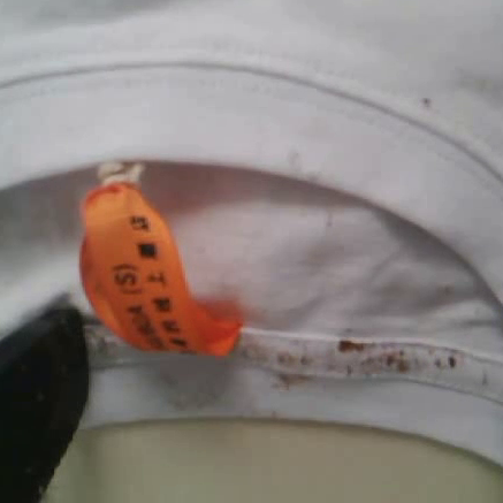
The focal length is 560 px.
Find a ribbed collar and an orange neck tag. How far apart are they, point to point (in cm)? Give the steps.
Ribbed collar: pixel (319, 124), depth ≈ 10.8 cm
Orange neck tag: pixel (135, 273), depth ≈ 9.4 cm
Offset in the image plane ≈ 4.1 cm
Depth offset = 10.8 - 9.4 = 1.4 cm
Total distance = sqrt(offset in the image plane^2 + depth offset^2) = sqrt(4.1^2 + 1.4^2) = 4.3 cm
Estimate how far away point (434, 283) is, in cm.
11.6
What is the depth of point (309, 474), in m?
0.137
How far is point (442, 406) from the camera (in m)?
0.126
